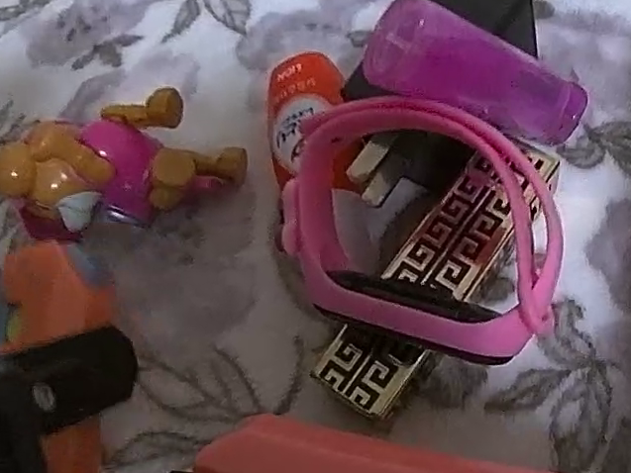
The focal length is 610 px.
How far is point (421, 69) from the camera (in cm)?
11.0
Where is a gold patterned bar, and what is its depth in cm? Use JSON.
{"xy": [459, 243], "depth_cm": 14.4}
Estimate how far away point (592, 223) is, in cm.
15.4
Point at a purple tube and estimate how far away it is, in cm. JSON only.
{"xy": [426, 51], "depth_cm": 10.7}
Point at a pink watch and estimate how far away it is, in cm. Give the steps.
Pixel: (415, 311)
Endpoints: (393, 332), (464, 111)
Apparent size = sqrt((464 - 393)^2 + (332 - 111)^2) = 232 px
Real size ≈ 4.7 cm
Distance from the camera = focal length * real size / apparent size = 610 * 4.7 / 232 = 12.4 cm
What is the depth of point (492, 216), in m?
0.144
